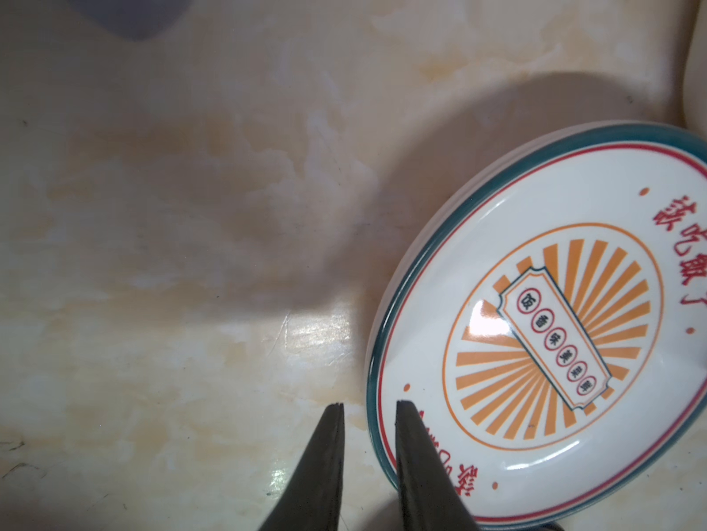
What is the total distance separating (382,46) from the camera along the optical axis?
0.097 m

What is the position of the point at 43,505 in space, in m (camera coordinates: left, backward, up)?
(0.131, -0.136, -0.095)

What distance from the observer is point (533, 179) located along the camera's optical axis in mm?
102

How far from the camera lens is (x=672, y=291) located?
0.454 ft

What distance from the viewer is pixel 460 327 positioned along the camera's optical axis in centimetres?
12.8

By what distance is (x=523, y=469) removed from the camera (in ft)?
0.525

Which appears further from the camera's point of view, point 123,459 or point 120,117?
point 123,459

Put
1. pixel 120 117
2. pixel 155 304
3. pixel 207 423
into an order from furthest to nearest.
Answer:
1. pixel 207 423
2. pixel 155 304
3. pixel 120 117

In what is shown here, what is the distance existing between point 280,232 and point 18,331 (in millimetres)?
97

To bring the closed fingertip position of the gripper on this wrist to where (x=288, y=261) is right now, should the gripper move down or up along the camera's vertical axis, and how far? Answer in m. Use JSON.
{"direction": "up", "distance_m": 0.049}

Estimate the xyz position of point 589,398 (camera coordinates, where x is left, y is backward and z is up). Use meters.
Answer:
(-0.127, -0.156, -0.067)

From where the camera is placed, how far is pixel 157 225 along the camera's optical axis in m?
0.106

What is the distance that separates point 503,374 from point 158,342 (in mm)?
152

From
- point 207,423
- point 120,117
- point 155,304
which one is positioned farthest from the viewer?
point 207,423

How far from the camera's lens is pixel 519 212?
0.360 feet

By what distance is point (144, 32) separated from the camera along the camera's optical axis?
88mm

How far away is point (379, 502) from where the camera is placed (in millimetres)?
169

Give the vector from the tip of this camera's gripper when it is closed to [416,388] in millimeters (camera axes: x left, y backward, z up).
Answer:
(-24, -35, -2)

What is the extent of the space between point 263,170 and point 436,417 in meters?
0.125

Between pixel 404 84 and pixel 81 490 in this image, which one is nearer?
pixel 404 84

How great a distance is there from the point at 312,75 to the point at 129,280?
9.3 centimetres

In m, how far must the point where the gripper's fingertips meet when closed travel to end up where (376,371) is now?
0.024

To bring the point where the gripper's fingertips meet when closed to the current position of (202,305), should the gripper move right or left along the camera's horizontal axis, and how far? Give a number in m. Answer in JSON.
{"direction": "left", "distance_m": 0.061}

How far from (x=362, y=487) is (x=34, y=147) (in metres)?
0.190

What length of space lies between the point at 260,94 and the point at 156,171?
4.2 cm

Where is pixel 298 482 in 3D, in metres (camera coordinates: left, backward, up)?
(0.012, -0.065, -0.043)

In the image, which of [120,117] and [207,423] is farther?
[207,423]
